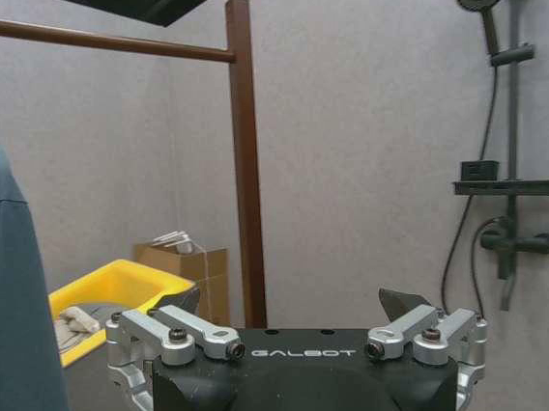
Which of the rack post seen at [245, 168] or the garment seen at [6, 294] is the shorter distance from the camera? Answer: garment
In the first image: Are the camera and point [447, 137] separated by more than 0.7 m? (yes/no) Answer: yes
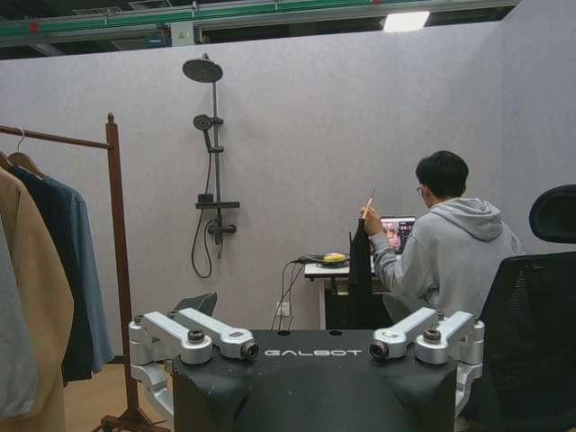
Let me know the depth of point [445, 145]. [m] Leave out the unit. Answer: 2.22
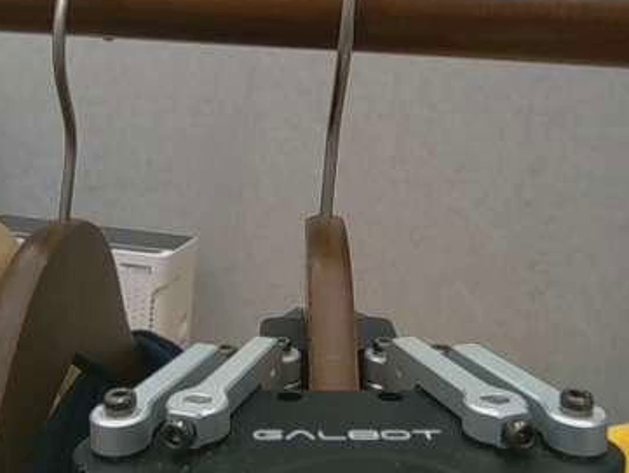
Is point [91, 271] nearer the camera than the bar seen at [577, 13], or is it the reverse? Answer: bar seen at [577, 13]
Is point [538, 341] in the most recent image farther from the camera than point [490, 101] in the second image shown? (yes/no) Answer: no
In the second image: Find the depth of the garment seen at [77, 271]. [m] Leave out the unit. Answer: 1.12
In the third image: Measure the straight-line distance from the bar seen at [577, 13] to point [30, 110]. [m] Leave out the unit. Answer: 1.50
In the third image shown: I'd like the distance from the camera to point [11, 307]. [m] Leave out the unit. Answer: 0.19
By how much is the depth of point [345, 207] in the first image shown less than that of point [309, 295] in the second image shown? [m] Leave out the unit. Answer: 0.80
